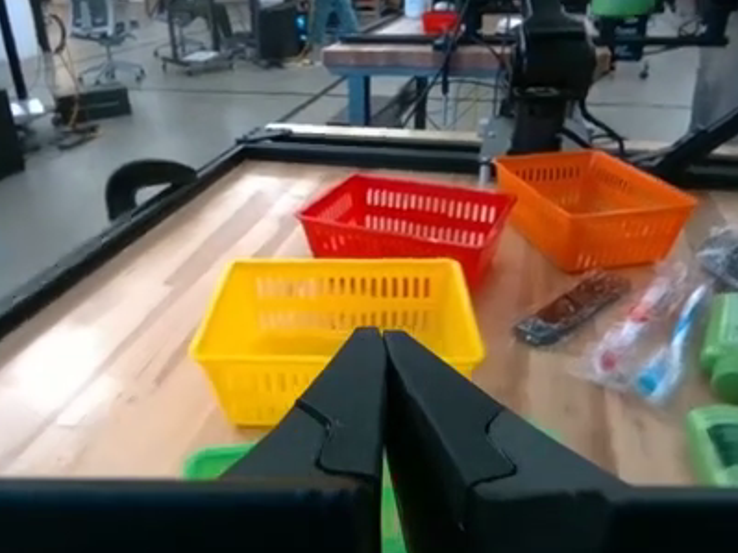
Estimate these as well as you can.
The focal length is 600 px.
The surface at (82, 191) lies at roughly 325.5 centimeters from the camera.
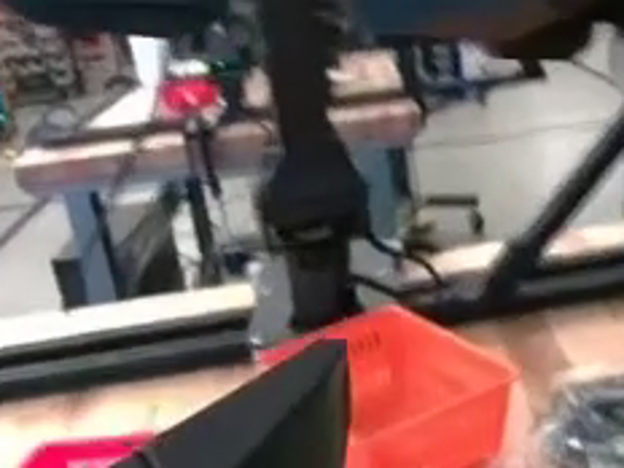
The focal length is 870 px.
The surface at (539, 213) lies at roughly 75.1 centimeters from the camera.
